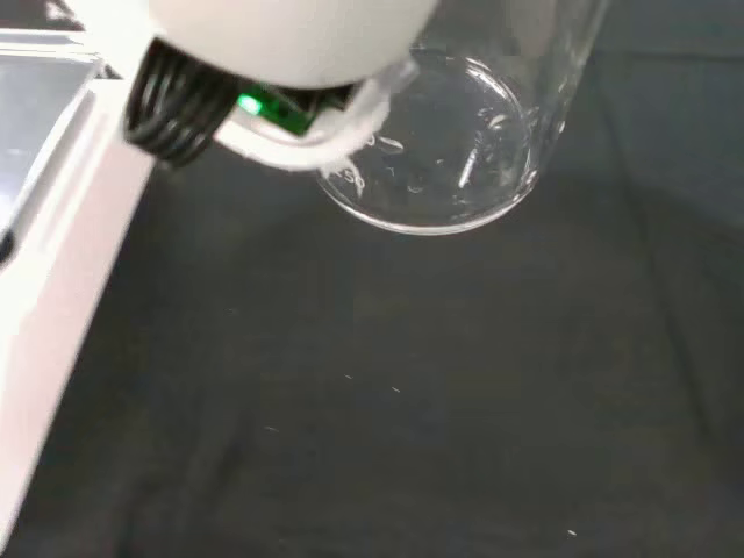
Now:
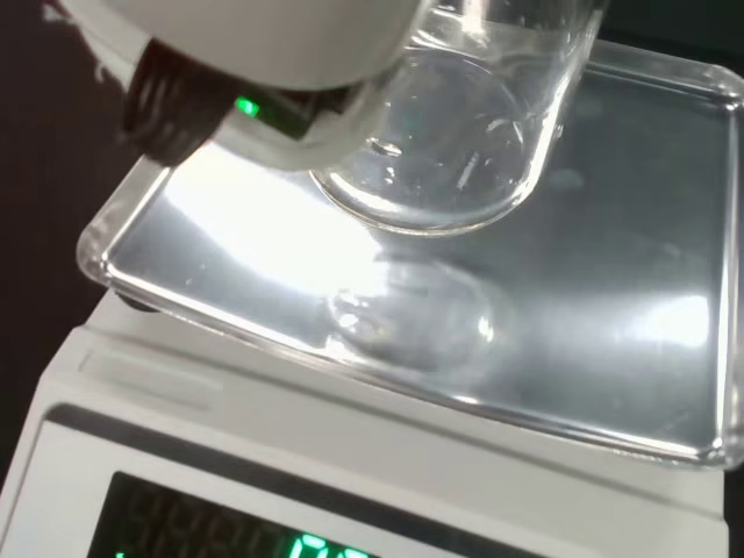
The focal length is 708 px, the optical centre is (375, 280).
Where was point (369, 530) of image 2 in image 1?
out of view
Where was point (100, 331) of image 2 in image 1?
out of view
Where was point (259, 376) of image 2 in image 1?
out of view
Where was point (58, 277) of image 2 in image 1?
out of view
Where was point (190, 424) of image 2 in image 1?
out of view
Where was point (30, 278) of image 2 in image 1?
out of view
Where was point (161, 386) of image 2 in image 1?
out of view
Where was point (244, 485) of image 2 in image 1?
out of view
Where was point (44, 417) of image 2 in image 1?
out of view
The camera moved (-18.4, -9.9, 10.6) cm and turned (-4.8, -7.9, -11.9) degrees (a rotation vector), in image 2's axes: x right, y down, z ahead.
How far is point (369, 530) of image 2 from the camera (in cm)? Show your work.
Match in image 1: out of view, so can't triangulate
Depth ≈ 18.3 cm
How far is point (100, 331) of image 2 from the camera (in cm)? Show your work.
Match in image 1: out of view, so can't triangulate
Depth ≈ 21.0 cm
